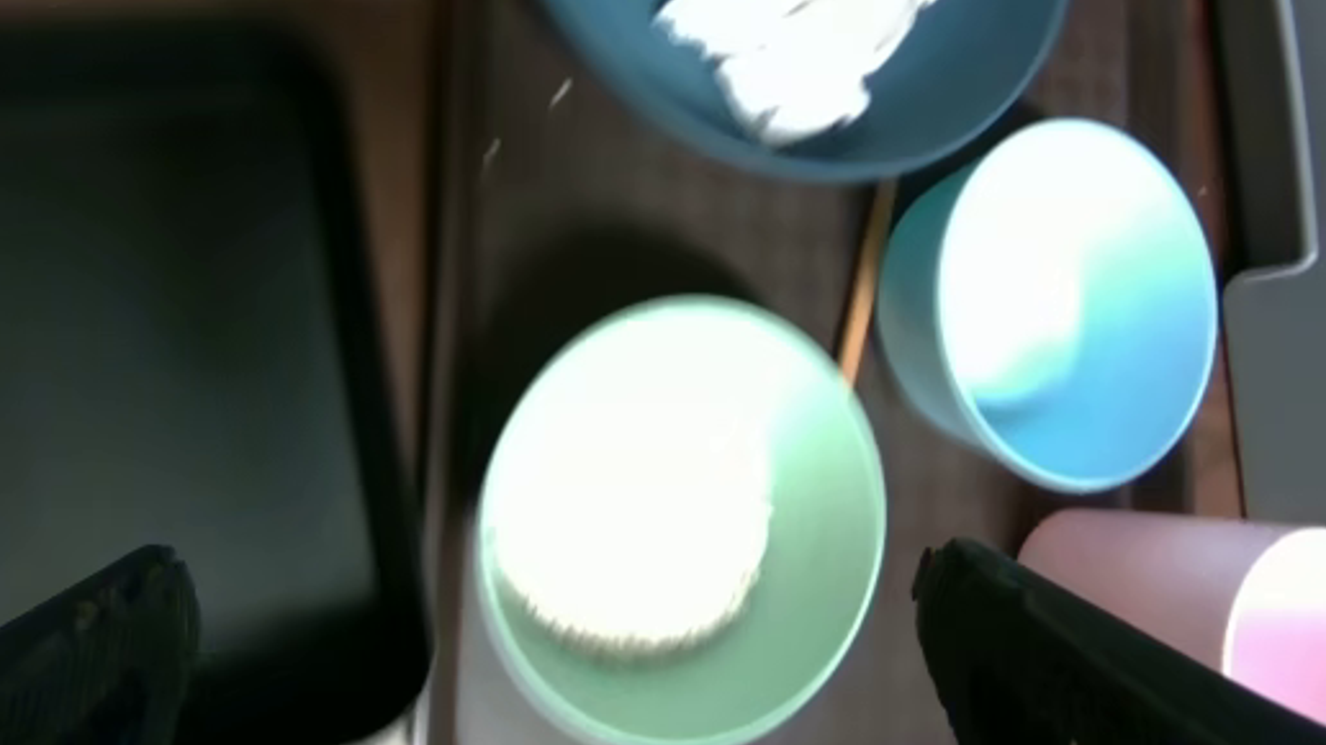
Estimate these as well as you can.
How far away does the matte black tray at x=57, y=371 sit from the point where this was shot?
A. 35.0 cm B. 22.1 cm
B.
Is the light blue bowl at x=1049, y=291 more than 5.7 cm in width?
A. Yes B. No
A.
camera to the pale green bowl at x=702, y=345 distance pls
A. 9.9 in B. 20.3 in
A.
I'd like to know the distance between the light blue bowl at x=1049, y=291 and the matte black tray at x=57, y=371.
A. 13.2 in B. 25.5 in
A.
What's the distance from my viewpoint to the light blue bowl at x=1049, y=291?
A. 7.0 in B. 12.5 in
B.
